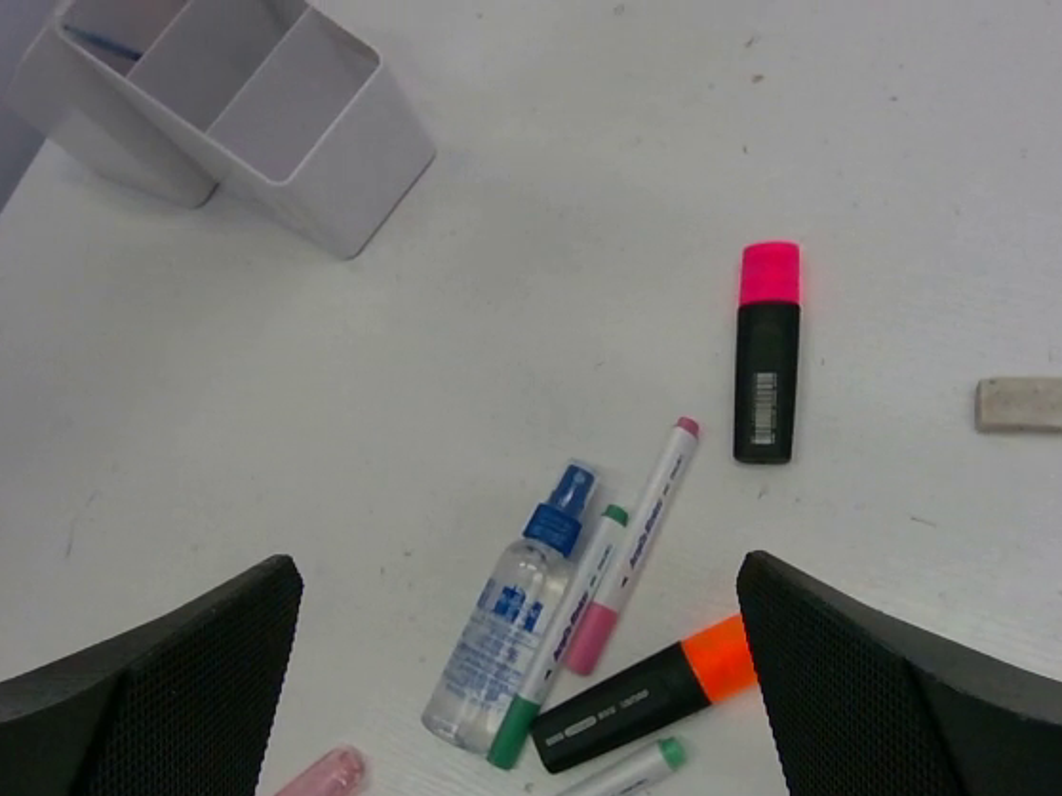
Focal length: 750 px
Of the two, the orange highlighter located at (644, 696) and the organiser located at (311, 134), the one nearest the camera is the orange highlighter.
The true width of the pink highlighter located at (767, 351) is 3 centimeters.
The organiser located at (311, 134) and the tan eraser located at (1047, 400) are 38 centimeters apart.
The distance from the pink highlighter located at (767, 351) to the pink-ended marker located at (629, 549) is 11 centimeters.
